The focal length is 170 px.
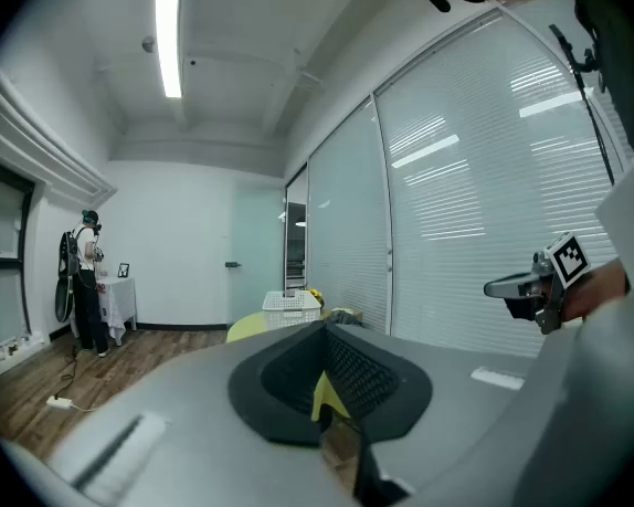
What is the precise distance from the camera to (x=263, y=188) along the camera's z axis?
8.741 ft

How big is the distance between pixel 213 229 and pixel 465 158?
2.889 meters

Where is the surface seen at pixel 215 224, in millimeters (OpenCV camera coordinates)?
(-1562, -425, 2338)

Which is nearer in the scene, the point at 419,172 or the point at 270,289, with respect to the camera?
the point at 419,172

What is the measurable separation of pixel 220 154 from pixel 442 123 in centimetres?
311.4

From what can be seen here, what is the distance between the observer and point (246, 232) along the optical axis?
8.362 feet

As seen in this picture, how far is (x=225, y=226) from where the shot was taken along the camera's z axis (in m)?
2.407

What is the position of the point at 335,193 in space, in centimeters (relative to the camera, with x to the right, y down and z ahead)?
(16.5, -54.5, 145.4)

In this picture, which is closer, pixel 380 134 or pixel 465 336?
pixel 465 336

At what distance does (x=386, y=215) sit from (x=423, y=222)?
0.249 m

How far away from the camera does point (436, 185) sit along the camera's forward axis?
67.1cm

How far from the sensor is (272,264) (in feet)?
8.933

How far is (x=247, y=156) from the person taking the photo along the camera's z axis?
2.595 metres

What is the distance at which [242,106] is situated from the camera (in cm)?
210.0

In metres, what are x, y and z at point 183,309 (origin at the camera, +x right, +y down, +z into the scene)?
(-2.004, 0.878, 2.106)

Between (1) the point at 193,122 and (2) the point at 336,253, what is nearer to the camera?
(2) the point at 336,253

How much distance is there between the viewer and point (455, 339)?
1.926ft

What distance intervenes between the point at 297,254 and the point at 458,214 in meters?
2.508

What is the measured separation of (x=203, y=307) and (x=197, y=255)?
0.794 meters

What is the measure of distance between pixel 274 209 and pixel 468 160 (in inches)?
104.73

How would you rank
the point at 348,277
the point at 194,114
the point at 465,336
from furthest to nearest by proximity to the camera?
the point at 194,114
the point at 348,277
the point at 465,336

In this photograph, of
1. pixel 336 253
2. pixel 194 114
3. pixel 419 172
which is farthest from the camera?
pixel 194 114

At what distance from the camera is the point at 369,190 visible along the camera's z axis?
1084 millimetres
